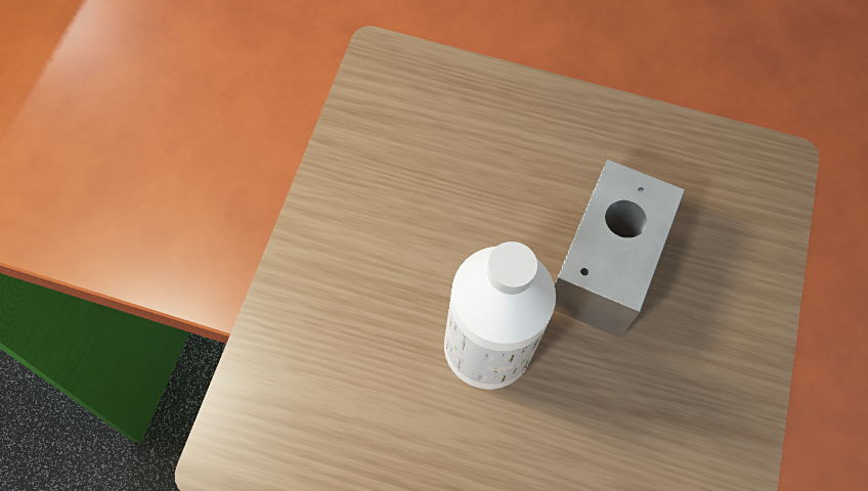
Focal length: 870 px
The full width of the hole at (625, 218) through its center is 1.3 inches.
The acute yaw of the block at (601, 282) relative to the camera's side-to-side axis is 66°.
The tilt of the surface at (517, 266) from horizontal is 0°.
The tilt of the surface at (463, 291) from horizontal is 57°.
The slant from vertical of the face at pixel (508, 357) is 0°.
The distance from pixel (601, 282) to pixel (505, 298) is 4.9 inches.
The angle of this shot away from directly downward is 24°.
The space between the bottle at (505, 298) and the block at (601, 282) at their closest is 0.9 inches.
